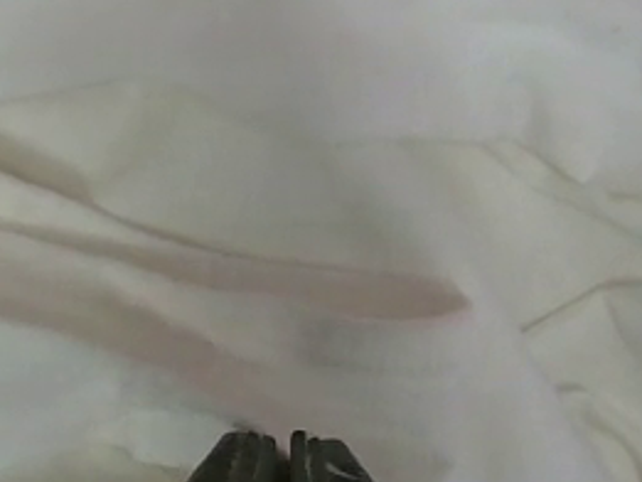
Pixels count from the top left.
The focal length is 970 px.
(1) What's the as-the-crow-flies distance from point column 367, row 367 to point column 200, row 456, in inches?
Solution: 1.3 inches
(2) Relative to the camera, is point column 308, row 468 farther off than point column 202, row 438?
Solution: no
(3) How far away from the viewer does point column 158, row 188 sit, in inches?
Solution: 6.6 inches
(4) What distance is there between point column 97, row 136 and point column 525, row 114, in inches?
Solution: 3.1 inches
